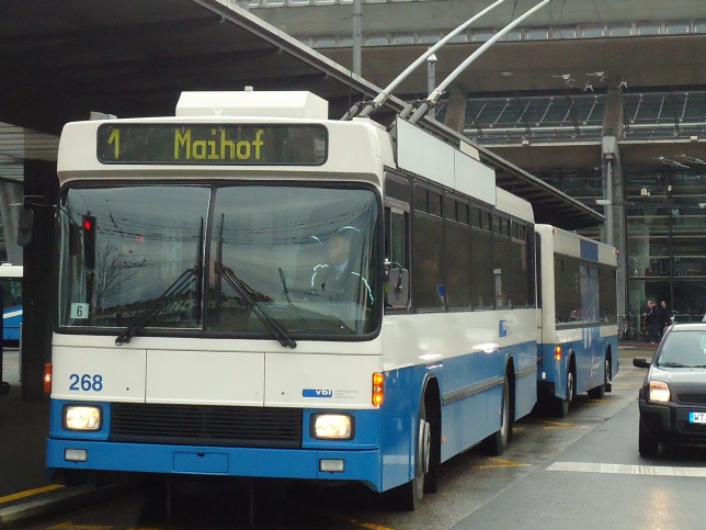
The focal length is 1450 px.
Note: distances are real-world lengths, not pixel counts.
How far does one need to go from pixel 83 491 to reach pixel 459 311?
4.02 metres

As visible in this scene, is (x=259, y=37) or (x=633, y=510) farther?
(x=259, y=37)

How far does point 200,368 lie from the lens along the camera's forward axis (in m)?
10.6

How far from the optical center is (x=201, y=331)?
1061 cm

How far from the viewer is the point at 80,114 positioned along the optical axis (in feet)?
69.5

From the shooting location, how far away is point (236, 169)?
1088cm

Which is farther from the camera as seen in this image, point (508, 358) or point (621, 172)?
point (621, 172)

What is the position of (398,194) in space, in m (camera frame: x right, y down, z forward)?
(0.36, -0.56, 11.64)

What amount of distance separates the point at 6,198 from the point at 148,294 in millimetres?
22383

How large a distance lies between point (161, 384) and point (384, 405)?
1.64m

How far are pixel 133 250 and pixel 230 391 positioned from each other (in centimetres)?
130

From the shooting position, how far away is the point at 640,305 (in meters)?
64.2

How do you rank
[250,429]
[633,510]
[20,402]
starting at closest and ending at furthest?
[250,429] < [633,510] < [20,402]

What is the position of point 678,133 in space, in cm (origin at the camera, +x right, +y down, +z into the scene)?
(1338, -543, 6031)

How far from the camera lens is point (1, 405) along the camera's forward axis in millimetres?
23032

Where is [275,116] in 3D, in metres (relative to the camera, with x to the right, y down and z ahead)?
(-0.59, -1.14, 11.12)

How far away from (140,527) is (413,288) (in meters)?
2.93

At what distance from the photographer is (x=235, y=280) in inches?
421

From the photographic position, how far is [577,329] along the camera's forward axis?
80.6 feet

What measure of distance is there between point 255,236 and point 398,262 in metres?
1.29

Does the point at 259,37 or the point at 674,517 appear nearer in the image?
the point at 674,517

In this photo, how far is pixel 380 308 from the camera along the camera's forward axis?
35.1 feet

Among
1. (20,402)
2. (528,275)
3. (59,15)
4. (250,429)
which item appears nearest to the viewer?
(250,429)
